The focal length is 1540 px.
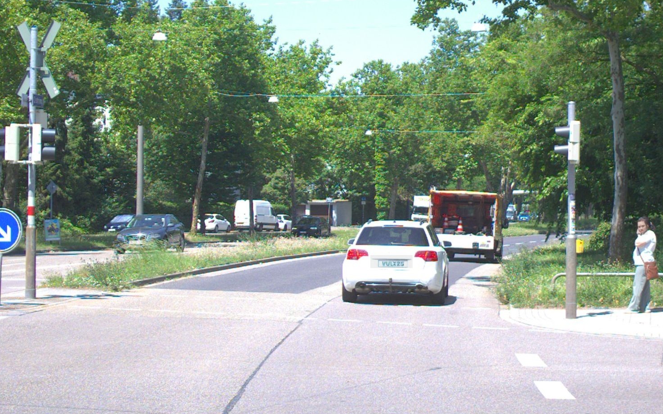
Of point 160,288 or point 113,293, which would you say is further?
point 160,288

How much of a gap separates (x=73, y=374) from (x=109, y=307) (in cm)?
875

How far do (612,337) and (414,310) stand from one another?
4.69 metres

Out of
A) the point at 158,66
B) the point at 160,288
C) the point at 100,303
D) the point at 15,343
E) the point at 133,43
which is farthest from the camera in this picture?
the point at 133,43

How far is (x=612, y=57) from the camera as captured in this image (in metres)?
44.6

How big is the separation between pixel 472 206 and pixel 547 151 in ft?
16.2

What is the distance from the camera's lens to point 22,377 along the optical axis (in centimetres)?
1354

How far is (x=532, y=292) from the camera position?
2605 centimetres

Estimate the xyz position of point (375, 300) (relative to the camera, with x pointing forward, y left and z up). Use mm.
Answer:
(26746, -774, -1606)

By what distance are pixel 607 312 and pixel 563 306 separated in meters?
1.24

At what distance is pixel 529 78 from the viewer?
48688 mm

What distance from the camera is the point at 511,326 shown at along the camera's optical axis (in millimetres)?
21685

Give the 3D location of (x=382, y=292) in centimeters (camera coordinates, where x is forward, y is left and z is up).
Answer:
(2584, -85, -143)

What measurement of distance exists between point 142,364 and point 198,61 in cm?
5208

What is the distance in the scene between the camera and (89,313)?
70.1ft

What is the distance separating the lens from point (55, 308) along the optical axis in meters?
22.3

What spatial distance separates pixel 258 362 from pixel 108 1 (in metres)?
57.6

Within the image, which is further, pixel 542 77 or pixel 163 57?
pixel 163 57

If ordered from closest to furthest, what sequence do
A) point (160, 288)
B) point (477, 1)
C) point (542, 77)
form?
point (160, 288)
point (477, 1)
point (542, 77)

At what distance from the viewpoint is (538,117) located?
48.3 meters

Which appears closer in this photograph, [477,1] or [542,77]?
[477,1]

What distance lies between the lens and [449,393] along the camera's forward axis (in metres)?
13.2

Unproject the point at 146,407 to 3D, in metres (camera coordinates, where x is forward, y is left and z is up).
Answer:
(11.85, 1.42, -1.53)
